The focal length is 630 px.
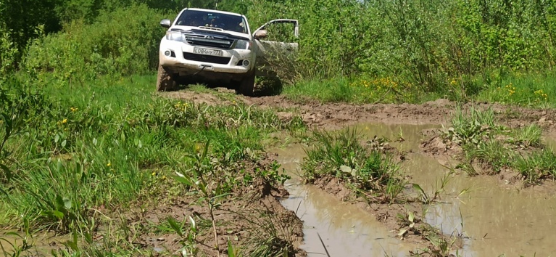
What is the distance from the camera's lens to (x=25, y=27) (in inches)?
949

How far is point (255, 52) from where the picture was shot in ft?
40.9

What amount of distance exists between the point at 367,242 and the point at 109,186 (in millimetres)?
2127

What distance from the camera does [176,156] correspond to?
20.2 feet

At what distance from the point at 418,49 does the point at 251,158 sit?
6.14m

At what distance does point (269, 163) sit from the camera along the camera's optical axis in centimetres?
633

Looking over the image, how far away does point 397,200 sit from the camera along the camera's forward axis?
5151 mm

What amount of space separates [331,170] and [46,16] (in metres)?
24.5

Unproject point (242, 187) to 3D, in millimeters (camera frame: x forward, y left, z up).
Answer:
(5149, 292, -485)

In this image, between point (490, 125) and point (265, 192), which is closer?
point (265, 192)

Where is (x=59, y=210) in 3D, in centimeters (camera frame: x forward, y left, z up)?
(219, 77, -29)

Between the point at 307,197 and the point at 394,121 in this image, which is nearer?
the point at 307,197

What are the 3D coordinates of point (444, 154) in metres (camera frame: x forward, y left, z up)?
(6.93, -1.82, -0.29)

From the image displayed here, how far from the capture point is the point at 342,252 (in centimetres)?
407

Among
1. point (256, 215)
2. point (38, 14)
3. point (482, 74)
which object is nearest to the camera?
point (256, 215)

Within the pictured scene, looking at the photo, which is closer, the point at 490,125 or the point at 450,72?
the point at 490,125

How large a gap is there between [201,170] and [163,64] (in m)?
8.44

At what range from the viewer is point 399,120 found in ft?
31.7

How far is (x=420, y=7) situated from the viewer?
11575 millimetres

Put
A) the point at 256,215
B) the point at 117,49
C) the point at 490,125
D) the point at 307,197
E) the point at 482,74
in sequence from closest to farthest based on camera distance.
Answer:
the point at 256,215, the point at 307,197, the point at 490,125, the point at 482,74, the point at 117,49

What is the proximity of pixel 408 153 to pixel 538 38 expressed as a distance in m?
6.11

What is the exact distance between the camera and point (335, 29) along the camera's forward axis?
1352 cm

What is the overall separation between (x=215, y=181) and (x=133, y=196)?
25.9 inches
